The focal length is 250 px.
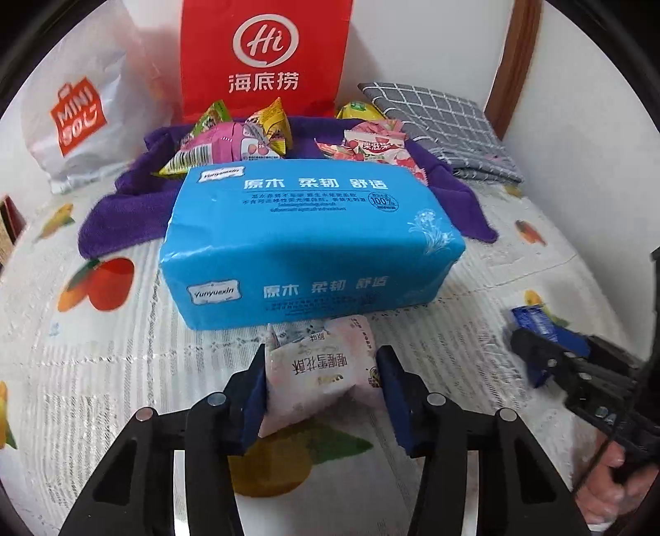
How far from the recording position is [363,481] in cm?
8.9

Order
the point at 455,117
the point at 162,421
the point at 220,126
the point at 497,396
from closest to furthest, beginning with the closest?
the point at 162,421 → the point at 497,396 → the point at 220,126 → the point at 455,117

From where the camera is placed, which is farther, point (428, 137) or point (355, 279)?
point (428, 137)

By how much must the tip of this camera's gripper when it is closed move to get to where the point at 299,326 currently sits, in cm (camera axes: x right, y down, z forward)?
(-1.4, -1.3, 0.8)

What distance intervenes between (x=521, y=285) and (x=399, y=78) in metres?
0.456

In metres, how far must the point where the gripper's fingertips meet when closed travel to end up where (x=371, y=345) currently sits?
0.028

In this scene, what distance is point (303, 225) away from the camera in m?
0.105

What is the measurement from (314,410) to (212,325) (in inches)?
2.69

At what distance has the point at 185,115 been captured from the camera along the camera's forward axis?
0.833ft

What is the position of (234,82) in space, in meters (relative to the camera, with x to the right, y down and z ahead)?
(-0.122, -0.272, 0.239)

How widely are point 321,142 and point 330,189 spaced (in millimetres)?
241

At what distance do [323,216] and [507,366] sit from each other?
0.156m

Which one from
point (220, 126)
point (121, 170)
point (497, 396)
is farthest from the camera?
point (121, 170)

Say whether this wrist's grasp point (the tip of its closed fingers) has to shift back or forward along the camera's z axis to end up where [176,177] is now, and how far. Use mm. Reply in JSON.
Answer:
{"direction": "forward", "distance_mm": 22}

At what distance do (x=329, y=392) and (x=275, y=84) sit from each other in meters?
0.362

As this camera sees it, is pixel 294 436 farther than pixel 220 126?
No

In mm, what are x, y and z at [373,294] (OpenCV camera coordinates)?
(27, 4, 138)

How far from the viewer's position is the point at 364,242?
4.31 inches

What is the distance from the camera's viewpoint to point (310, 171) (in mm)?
134

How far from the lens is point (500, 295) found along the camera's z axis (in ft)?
0.588

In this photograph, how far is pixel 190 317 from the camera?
0.115 meters

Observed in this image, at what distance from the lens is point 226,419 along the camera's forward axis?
0.069 meters

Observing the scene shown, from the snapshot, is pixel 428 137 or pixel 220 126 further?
pixel 428 137

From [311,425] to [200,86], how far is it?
38.6 centimetres

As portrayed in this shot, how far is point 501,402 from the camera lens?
0.389 ft

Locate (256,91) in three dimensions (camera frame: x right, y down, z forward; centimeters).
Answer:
(-9.3, -26.5, 26.0)

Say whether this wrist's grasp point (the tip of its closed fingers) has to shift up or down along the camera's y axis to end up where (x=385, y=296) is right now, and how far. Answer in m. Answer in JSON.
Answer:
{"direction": "up", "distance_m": 0.029}
